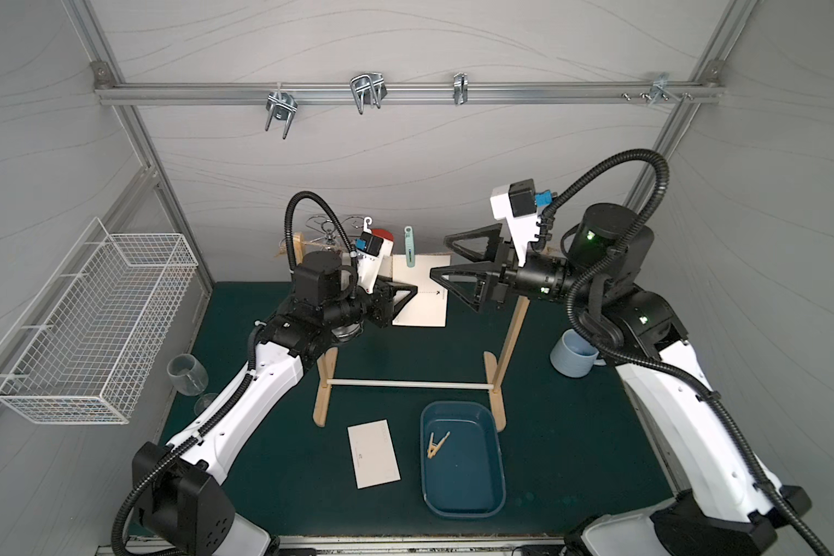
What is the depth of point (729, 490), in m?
0.392
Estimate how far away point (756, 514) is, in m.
0.386
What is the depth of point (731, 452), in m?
0.397
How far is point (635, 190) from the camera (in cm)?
101.5
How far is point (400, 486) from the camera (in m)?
0.858
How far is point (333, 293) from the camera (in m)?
0.588
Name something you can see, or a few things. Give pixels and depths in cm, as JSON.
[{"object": "white wire basket", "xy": [108, 315], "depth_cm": 73.6}, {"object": "aluminium cross bar", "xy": [700, 92], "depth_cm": 80.6}, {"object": "small metal bracket", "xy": [461, 94], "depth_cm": 79.6}, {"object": "right metal bracket", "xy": [660, 89], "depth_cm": 78.6}]
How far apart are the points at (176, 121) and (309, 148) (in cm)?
29.2
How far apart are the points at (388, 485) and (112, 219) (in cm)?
78.4
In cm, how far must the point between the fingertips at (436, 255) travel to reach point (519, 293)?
11.9
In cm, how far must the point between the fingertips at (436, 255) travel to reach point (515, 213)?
12.1
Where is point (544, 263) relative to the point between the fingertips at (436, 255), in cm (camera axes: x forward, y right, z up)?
-5.3, 12.4, -1.9
